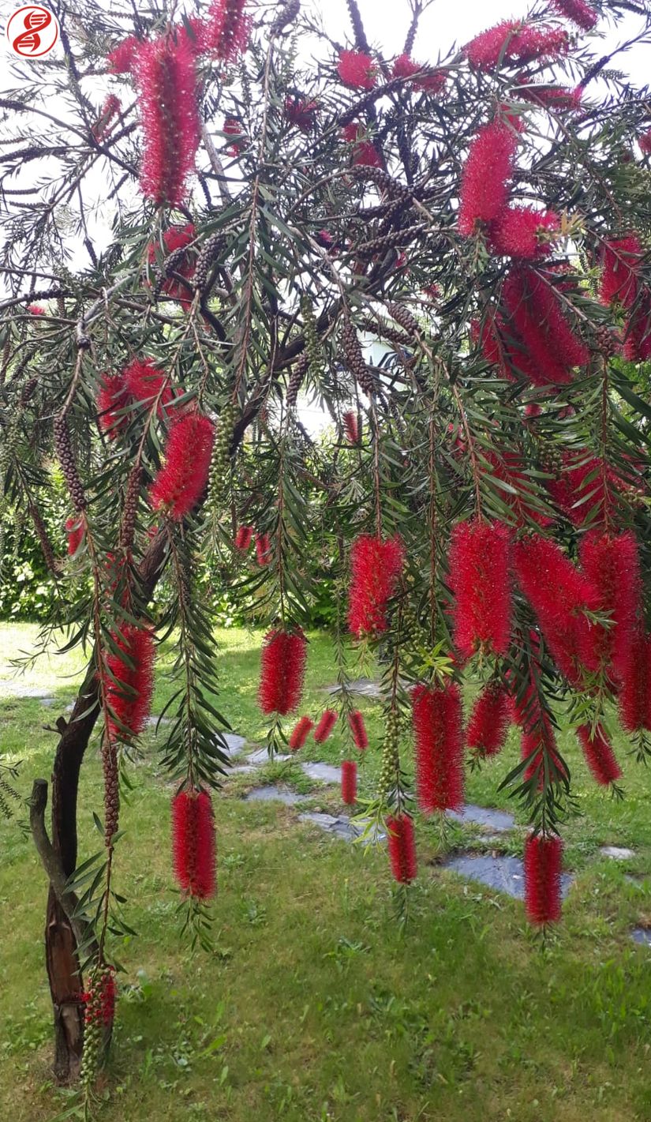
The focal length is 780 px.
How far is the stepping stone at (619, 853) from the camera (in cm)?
354.3
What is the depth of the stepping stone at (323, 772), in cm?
468.4
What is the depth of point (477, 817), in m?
3.939
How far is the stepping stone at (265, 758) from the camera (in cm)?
492.6
